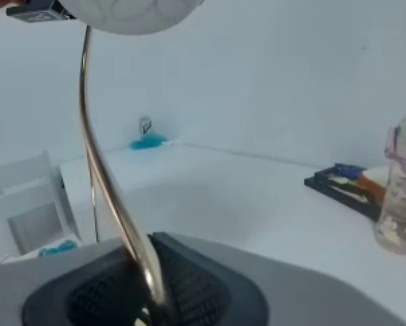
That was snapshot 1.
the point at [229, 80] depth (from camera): 71.9 cm
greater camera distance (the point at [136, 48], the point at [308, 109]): the point at [136, 48]
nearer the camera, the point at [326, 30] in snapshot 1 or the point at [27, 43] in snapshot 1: the point at [326, 30] in snapshot 1
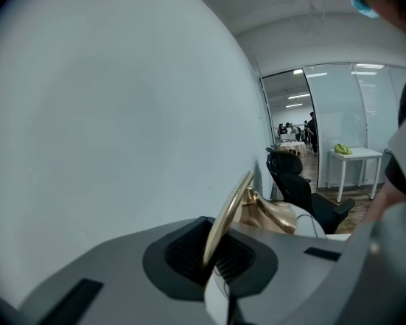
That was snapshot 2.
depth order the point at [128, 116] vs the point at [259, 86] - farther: the point at [259, 86]
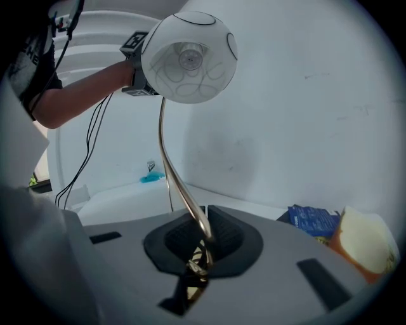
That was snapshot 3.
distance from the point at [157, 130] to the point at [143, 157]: 27.6 cm
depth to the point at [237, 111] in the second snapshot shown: 59.0 cm
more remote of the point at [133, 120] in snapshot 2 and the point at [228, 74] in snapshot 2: the point at [228, 74] in snapshot 2
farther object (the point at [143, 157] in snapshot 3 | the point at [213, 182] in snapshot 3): the point at [143, 157] in snapshot 3
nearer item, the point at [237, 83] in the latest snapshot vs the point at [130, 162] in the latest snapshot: the point at [237, 83] in the latest snapshot
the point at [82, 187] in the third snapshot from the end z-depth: 53.7 cm
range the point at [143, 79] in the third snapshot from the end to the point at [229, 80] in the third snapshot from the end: 53.2 cm
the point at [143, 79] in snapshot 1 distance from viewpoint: 101.0 cm
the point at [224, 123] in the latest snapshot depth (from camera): 30.1 cm
